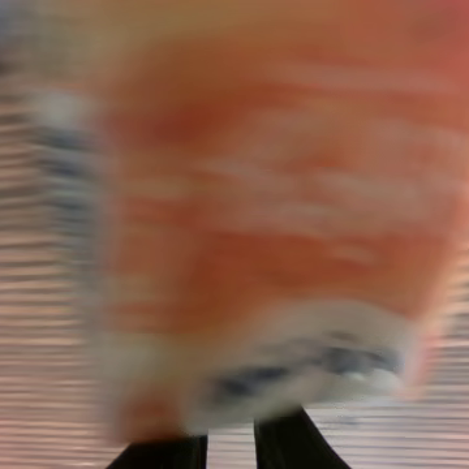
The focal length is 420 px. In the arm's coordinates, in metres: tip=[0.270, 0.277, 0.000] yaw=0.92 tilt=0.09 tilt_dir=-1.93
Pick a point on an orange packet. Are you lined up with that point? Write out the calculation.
Orange packet: at (300, 117)
Going straight down, the gripper lands at: (237, 360)
Error right in the picture ≈ 0.011 m
Error up in the picture ≈ 0.058 m
Picture right, in the arm's axes = (cos(yaw), sin(yaw)) = (cos(0.92), sin(0.92)) = (0.606, 0.796)
Picture up, in the arm's axes = (-sin(yaw), cos(yaw)) = (-0.796, 0.606)
Move = error right * picture right + error up * picture up = 0.011 * (0.606, 0.796) + 0.058 * (-0.796, 0.606) = (-0.040, 0.044) m
New position = tip + move = (0.270, 0.277) + (-0.040, 0.044) = (0.230, 0.321) m
Length of the move = sqrt((-0.040)^2 + 0.044^2) = 0.059 m
Lined up (within 0.02 m)? 0.059 >= 0.02, so no
